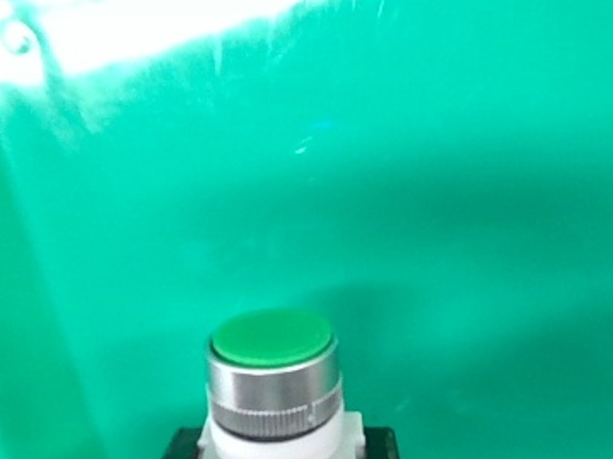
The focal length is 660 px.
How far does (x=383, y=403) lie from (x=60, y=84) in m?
0.13

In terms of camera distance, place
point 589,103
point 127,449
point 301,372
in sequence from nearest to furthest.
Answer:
point 301,372
point 589,103
point 127,449

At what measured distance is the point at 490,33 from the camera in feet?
0.57

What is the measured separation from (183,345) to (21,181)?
0.211ft

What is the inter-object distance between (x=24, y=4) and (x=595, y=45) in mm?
150

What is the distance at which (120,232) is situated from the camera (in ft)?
0.62

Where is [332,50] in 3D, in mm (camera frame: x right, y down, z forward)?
(7, -47, 176)

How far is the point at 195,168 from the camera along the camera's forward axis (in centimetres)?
18.3

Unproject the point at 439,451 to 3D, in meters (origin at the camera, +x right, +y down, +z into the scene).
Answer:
(0.040, 0.067, 0.196)

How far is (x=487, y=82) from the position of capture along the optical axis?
0.575 ft

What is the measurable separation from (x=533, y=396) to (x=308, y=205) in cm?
8.7

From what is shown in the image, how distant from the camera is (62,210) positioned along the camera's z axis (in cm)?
18.7

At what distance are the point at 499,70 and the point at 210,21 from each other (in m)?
0.08

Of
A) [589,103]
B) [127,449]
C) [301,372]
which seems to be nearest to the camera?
[301,372]

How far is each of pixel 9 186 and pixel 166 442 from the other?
0.09 m

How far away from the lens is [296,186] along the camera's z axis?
183 millimetres

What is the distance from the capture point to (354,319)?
189 mm

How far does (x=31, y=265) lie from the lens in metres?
0.19

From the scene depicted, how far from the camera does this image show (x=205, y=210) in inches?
7.30

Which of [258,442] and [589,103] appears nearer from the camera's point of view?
[258,442]

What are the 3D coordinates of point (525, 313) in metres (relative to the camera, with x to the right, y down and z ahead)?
(0.062, 0.024, 0.186)

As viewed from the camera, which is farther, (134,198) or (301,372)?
(134,198)
